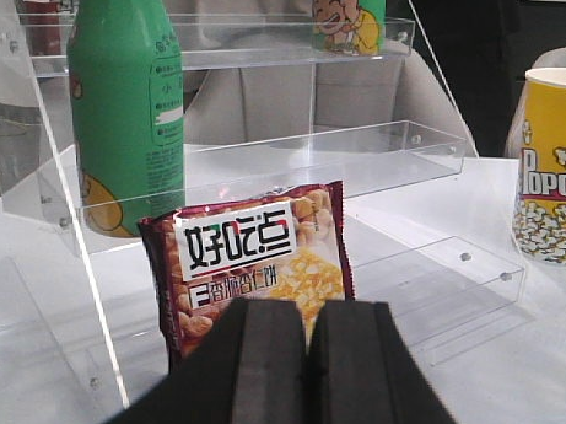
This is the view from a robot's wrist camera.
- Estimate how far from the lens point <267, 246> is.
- It's 37.6 centimeters away.
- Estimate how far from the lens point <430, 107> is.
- It's 100.8 centimeters away.
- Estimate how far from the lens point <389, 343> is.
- It's 9.8 centimeters away.
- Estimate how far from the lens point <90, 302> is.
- It's 50.2 centimeters away.
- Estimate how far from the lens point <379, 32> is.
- It's 53.1 centimeters away.
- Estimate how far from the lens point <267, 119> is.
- It's 100.7 centimeters away.
